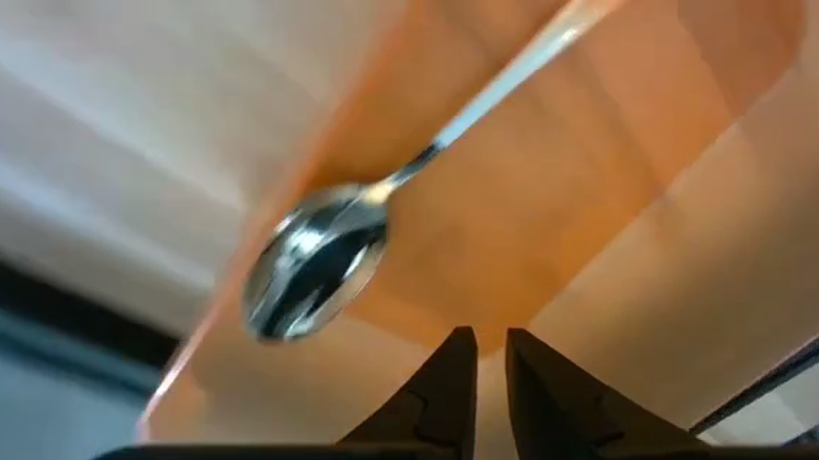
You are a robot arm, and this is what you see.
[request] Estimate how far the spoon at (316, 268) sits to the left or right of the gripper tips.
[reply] left 1.9 inches
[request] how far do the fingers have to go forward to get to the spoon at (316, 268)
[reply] around 1.1 inches
